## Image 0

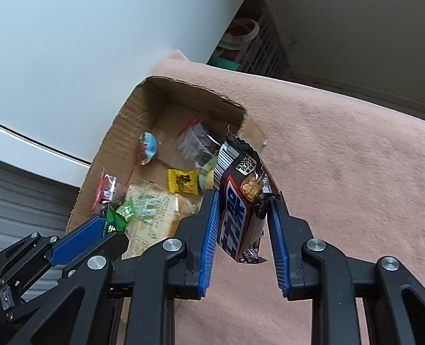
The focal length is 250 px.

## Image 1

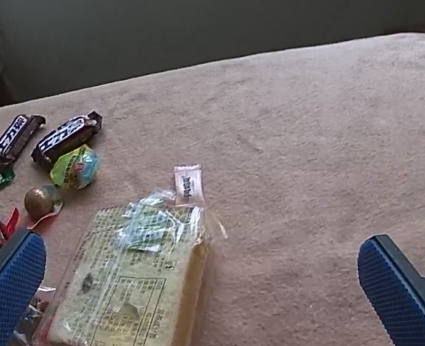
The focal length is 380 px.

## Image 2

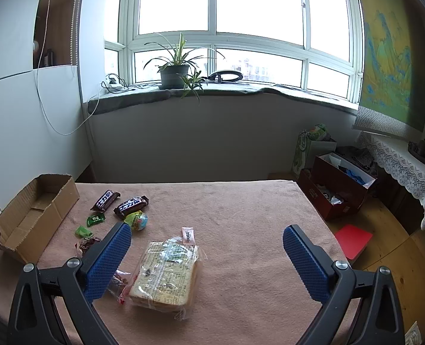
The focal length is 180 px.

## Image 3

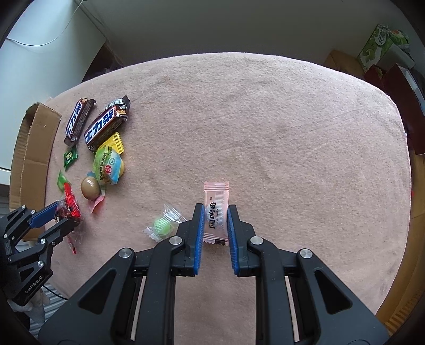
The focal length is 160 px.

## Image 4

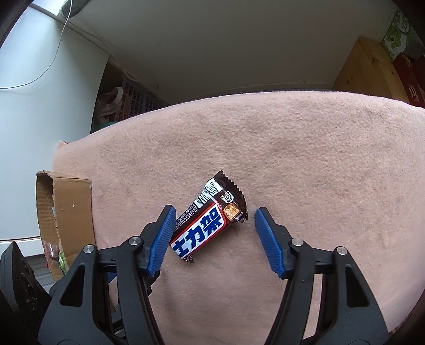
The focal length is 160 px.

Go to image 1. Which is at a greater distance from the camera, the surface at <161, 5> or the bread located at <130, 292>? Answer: Between the surface at <161, 5> and the bread located at <130, 292>, the greater distance from the camera belongs to the surface at <161, 5>.
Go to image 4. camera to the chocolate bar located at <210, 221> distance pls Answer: Relative to the camera, the chocolate bar located at <210, 221> sits at a depth of 11.1 centimetres.
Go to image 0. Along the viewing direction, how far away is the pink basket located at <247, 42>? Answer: The scene depth at the pink basket located at <247, 42> is 62.6 centimetres.
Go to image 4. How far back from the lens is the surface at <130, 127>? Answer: Looking through the camera, the surface at <130, 127> is about 16.3 centimetres away.
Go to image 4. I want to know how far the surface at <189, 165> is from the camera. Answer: The surface at <189, 165> sits 13.8 centimetres from the camera.
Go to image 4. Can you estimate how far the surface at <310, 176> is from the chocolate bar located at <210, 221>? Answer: The distance of the chocolate bar located at <210, 221> from the surface at <310, 176> is about 8.2 centimetres.
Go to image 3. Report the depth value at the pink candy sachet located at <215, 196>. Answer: The distance between the lens and the pink candy sachet located at <215, 196> is 12.4 centimetres.
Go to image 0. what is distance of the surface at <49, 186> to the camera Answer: Measured from the camera, the surface at <49, 186> is 44.6 centimetres away.
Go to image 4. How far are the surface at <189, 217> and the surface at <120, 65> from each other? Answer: The distance from the surface at <189, 217> to the surface at <120, 65> is 70.8 centimetres.
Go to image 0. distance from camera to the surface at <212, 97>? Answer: The camera's distance to the surface at <212, 97> comes out to 24.5 centimetres.
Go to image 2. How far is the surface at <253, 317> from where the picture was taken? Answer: The z-distance from the camera to the surface at <253, 317> is 18.6 centimetres.
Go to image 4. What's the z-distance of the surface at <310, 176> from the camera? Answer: The range from the camera to the surface at <310, 176> is 10.9 centimetres.
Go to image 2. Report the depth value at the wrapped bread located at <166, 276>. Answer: The camera's distance to the wrapped bread located at <166, 276> comes out to 20.9 centimetres.
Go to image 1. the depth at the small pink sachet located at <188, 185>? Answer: The small pink sachet located at <188, 185> appears at a camera distance of 29.1 centimetres.
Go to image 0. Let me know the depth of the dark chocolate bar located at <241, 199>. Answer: The distance from the camera to the dark chocolate bar located at <241, 199> is 11.0 centimetres.
